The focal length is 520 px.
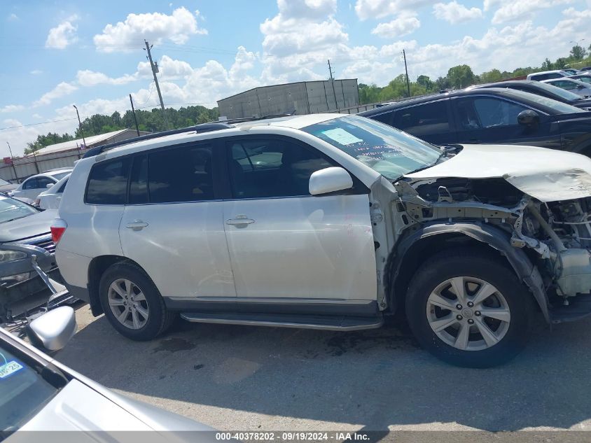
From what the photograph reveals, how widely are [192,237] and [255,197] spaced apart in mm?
690

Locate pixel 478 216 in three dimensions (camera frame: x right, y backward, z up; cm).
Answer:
(130, -368, 4)

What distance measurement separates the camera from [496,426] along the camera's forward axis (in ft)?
9.92

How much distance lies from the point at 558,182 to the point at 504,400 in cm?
155

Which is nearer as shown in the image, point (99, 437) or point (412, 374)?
point (99, 437)

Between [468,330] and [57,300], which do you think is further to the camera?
[57,300]

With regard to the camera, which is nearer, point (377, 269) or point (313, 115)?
point (377, 269)

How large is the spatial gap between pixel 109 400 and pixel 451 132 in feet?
21.7

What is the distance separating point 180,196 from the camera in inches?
185

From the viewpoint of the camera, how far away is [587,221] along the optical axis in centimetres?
373

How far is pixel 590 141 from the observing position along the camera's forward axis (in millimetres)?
6950

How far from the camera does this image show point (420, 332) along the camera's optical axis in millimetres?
3812

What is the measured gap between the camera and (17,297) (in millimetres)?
5858

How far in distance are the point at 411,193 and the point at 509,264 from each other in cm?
84

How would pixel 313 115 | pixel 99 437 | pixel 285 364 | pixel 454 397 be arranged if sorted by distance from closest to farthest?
pixel 99 437
pixel 454 397
pixel 285 364
pixel 313 115

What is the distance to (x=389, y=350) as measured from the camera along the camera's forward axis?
13.5 ft

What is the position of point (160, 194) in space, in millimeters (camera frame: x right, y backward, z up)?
(-1252, -4829, 248)

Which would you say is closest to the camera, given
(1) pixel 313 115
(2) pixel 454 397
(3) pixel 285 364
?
(2) pixel 454 397

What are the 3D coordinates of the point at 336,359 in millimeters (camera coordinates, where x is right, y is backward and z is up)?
(327, -4152, -1102)

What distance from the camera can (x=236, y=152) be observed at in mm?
4485

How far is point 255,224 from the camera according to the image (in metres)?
4.22

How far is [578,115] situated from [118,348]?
6458 mm

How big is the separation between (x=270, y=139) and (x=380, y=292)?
154cm
